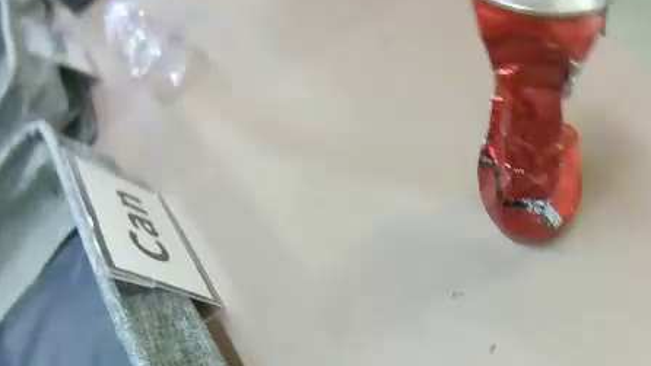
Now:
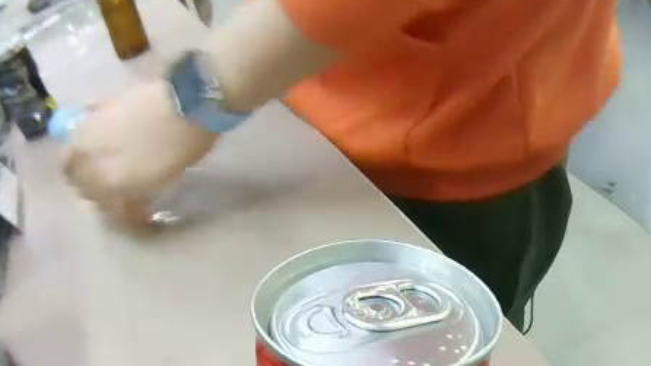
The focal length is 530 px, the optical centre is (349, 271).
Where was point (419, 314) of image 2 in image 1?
moved
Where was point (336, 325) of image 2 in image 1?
moved
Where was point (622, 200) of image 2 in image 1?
out of view
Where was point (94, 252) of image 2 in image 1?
[176, 67]
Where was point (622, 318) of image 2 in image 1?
out of view
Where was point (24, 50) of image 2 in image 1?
out of view
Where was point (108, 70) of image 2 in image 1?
out of view
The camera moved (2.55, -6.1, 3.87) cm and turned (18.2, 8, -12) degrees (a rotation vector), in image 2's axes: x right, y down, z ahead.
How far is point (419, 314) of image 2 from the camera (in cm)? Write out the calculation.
Match in image 1: it moved, so can't triangulate
Estimated depth ~ 10.1 cm
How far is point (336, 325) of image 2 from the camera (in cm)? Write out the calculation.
Match in image 1: it moved, so can't triangulate
Estimated depth ~ 9.9 cm
